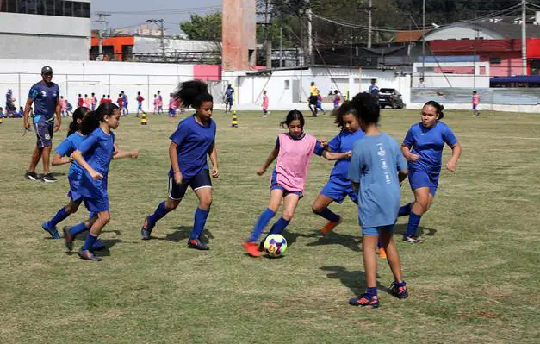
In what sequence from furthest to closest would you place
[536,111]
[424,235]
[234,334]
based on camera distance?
[536,111], [424,235], [234,334]

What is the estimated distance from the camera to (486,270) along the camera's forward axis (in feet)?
27.4

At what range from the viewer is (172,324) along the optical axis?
635cm

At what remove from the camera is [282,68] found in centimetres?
6432

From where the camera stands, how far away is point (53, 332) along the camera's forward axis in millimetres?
6148

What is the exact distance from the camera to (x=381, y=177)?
679 cm

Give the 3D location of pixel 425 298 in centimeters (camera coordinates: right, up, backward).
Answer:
(140, -114, -719)

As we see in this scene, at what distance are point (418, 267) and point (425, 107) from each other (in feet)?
7.53

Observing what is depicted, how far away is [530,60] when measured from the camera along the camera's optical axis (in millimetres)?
78991

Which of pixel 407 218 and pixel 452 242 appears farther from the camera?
pixel 407 218

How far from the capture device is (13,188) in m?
14.4

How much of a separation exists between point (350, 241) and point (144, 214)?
11.5ft

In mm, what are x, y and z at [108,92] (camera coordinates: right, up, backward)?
(-11539, 5677, -57019)

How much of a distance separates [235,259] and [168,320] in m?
2.44

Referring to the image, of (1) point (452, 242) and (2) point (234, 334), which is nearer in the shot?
(2) point (234, 334)

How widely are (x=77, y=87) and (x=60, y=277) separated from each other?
49.3m

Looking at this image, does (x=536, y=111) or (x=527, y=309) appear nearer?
(x=527, y=309)

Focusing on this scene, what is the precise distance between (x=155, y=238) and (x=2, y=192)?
16.6 ft

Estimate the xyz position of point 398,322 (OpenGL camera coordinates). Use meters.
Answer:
(1.04, -1.22, -6.46)

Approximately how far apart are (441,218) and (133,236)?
14.9ft

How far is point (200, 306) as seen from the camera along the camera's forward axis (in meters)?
6.89

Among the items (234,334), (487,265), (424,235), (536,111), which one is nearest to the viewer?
(234,334)

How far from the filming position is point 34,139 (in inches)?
1036
